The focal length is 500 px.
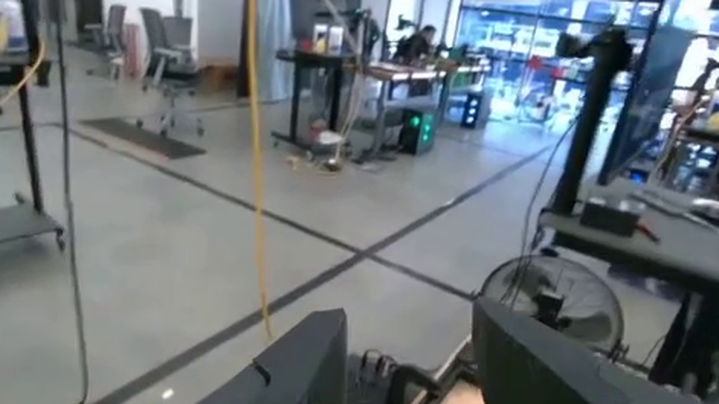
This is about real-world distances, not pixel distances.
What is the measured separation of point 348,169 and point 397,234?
1263 millimetres

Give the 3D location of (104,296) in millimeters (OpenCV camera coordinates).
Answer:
(-1148, 427, 2196)

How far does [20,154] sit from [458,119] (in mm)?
4269

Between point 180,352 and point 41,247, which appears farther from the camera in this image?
point 41,247

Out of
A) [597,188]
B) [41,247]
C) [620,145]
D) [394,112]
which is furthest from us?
[394,112]

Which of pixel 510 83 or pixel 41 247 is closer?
pixel 41 247

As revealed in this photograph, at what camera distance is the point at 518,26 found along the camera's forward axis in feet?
16.763

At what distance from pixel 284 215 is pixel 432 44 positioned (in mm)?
2649

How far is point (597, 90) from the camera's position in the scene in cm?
103.5

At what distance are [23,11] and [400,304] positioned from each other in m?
2.119

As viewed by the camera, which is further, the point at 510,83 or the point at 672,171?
the point at 510,83

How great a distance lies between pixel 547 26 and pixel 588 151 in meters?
4.477

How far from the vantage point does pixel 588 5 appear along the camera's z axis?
15.832 feet

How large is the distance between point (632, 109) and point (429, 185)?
3.269 m

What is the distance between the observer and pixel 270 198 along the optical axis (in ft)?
11.562

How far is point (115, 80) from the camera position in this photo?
565.2 cm

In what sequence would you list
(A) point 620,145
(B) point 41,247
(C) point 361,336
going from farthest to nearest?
1. (B) point 41,247
2. (C) point 361,336
3. (A) point 620,145

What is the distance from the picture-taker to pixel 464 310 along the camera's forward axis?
2487 millimetres

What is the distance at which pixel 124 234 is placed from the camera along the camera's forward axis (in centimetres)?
275.7

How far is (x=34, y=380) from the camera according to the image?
168.8 cm

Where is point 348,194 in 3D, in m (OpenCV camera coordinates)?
(-0.081, -0.054, 3.806)

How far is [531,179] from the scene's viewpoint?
15.752 ft

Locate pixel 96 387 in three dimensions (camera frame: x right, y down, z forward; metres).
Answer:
(-0.923, 0.655, 1.693)
